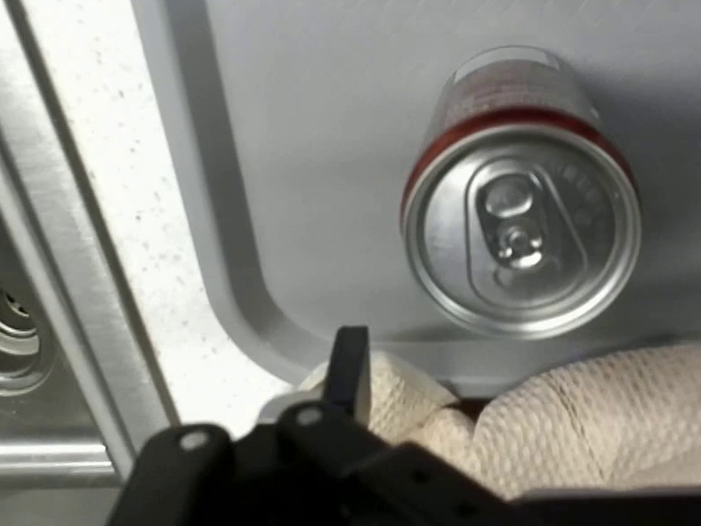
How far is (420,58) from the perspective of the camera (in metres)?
0.233

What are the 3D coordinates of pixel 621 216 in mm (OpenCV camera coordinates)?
(60, -10, 140)

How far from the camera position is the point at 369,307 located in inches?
11.22

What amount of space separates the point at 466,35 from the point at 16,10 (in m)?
0.168

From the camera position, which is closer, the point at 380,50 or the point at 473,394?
the point at 380,50

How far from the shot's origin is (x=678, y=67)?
8.48 inches

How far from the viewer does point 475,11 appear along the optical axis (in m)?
0.222

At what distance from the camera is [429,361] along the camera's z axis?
0.934ft

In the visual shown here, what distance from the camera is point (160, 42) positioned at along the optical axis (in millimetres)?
234

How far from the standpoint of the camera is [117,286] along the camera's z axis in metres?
0.308

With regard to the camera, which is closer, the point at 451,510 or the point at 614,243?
the point at 451,510

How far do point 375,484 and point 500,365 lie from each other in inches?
7.83

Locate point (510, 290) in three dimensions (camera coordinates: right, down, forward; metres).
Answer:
(0.038, 0.007, 0.153)

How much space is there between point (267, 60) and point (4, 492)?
18.17 inches

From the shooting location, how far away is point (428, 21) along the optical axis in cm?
22.6

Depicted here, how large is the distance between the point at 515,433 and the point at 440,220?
0.384 feet

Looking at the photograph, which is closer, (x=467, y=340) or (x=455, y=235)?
(x=455, y=235)

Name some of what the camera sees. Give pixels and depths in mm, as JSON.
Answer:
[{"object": "crumpled beige cloth", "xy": [603, 416], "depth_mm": 231}]
